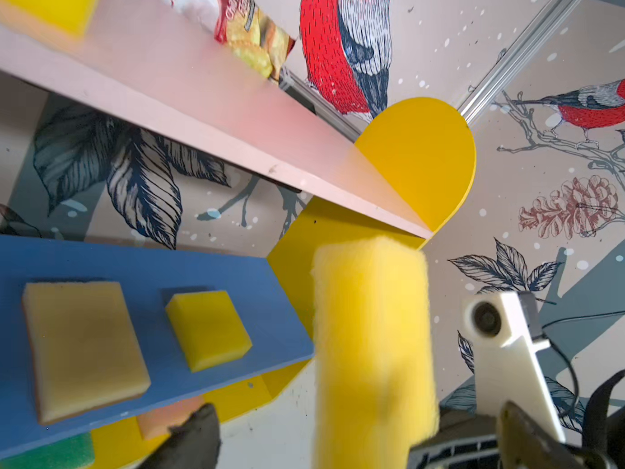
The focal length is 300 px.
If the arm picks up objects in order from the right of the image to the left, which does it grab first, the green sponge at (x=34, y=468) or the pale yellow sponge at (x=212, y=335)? the pale yellow sponge
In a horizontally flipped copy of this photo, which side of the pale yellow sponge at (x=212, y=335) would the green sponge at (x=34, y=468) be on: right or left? right
